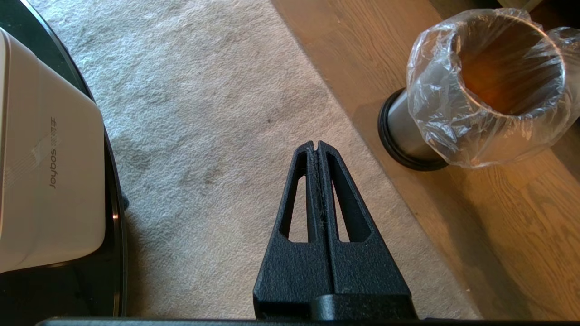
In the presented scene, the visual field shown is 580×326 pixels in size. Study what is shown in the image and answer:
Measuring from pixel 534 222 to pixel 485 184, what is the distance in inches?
5.87

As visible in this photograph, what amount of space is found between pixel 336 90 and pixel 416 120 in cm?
32.4

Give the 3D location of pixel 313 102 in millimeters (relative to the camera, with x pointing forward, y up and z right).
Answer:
(793, 183, 60)

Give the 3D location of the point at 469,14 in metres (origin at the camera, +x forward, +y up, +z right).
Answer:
(0.505, 0.269, 0.307)

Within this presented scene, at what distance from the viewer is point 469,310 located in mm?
679

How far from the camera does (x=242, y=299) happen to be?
668 mm

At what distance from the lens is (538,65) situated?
1.688ft

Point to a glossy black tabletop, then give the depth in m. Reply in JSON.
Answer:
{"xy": [115, 218], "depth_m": 0.269}

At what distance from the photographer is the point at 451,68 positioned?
0.470 meters

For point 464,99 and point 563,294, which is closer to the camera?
point 464,99

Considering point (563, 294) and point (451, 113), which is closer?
point (451, 113)

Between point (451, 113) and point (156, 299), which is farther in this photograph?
point (156, 299)

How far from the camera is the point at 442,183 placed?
75.7cm

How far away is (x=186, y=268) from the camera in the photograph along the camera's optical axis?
2.223 feet

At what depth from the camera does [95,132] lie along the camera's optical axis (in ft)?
0.825

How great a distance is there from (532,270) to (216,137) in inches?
33.12

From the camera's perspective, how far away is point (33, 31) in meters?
0.300

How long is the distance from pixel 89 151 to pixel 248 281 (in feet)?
1.695
